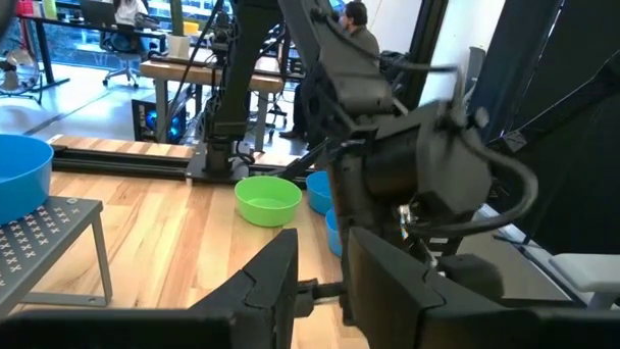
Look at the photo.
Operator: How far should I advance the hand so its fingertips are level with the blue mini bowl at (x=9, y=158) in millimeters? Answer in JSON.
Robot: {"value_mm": 220}
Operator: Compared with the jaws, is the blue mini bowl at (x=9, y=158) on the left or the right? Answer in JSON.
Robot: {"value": "left"}
